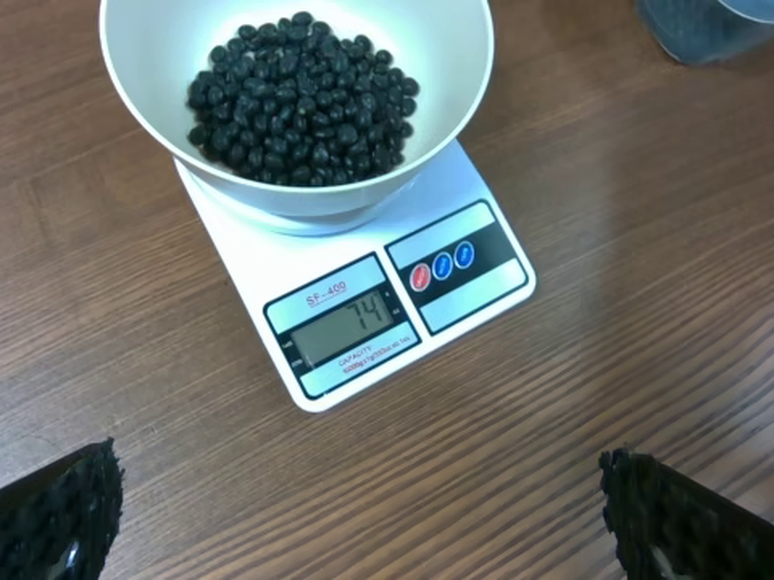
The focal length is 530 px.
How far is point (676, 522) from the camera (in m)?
0.080
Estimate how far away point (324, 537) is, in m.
0.264
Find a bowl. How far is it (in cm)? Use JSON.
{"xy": [160, 33], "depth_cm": 25.0}
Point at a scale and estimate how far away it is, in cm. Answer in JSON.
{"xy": [371, 282], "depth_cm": 28.1}
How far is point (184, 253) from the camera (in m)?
0.295
